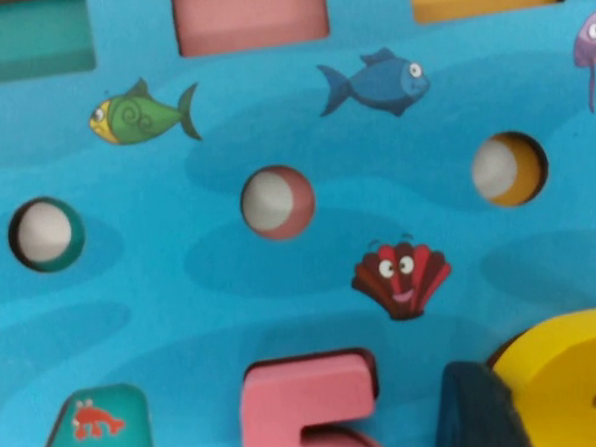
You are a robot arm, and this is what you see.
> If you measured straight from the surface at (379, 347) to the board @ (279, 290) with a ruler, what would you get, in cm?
approx. 2.0 cm
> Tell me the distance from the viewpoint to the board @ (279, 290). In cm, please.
approx. 12.9 cm
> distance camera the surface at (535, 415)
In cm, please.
approx. 11.7 cm
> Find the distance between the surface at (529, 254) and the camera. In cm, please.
approx. 12.9 cm
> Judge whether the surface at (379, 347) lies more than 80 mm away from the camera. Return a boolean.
true
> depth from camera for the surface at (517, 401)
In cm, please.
approx. 11.7 cm
